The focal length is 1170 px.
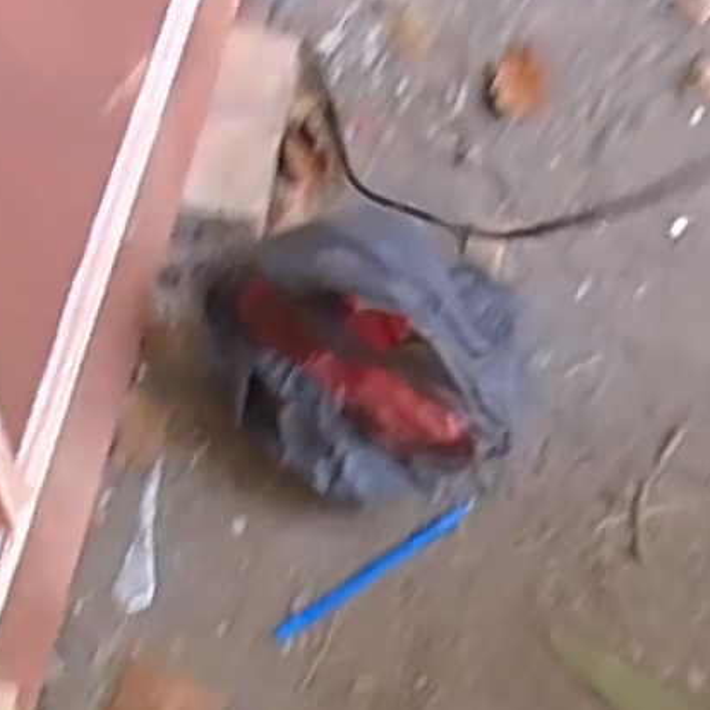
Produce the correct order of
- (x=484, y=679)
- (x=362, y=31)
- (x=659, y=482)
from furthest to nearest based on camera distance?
(x=362, y=31), (x=659, y=482), (x=484, y=679)

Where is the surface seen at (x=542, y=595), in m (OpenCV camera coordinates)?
(0.108, 0.138, 0.657)

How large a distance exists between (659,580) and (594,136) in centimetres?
39.2

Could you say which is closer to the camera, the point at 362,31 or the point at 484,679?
the point at 484,679

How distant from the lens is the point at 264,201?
833 millimetres

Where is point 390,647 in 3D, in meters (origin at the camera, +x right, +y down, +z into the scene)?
(0.019, 0.162, 0.637)

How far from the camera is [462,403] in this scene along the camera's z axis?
62.6 centimetres

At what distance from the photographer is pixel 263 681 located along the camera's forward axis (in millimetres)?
623

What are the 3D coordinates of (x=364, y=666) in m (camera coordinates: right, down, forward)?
(0.005, 0.171, 0.629)

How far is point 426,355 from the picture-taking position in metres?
0.614

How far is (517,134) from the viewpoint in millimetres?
911

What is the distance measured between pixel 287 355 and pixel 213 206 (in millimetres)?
202

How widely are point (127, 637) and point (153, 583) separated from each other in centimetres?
3.6

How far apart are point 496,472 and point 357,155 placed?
11.92 inches

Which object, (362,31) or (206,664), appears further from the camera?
(362,31)

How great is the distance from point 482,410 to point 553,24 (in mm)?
480

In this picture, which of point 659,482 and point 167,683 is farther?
point 659,482

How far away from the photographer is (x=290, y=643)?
63.6 cm

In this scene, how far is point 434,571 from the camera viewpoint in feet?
2.199

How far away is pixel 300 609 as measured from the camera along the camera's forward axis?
652mm

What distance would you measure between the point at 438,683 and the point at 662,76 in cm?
56.2

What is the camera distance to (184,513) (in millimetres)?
698

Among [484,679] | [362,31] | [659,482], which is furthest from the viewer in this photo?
[362,31]
